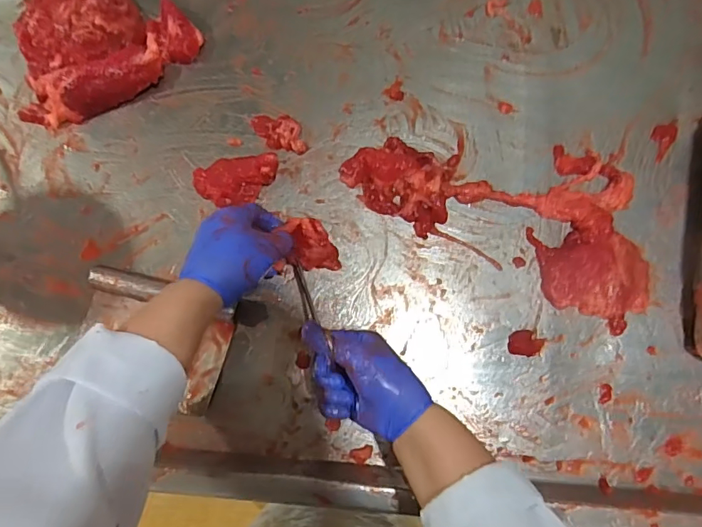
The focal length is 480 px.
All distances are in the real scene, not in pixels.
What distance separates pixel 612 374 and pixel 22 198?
2.165 ft

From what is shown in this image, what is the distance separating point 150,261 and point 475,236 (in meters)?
0.353

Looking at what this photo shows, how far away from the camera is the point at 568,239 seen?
526 millimetres

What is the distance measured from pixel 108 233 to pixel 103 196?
4.4 centimetres

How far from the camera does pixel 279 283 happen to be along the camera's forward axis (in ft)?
1.664

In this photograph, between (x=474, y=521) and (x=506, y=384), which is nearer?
(x=474, y=521)

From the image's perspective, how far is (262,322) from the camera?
0.499 metres

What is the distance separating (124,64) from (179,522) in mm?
1121

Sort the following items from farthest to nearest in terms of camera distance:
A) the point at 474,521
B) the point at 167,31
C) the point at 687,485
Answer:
the point at 167,31 → the point at 687,485 → the point at 474,521

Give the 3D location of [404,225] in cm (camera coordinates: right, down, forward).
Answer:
(5.9, -4.2, 52.2)

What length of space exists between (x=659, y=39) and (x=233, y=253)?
570 mm

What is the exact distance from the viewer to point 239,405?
0.485 metres

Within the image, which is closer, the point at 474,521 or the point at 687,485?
the point at 474,521

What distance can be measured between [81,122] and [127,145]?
6.0 cm

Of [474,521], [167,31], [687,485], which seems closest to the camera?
[474,521]

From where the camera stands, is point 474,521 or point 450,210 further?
point 450,210

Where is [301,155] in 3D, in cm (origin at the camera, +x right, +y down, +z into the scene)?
(-5.6, -12.0, 53.3)

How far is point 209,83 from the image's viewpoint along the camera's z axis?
0.549 m

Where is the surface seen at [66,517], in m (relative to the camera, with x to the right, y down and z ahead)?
(-0.161, 0.144, 0.271)

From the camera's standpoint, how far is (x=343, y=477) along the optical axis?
1.581ft

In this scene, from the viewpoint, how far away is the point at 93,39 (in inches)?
20.38

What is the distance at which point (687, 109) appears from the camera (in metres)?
0.561

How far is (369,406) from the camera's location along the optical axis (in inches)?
16.02
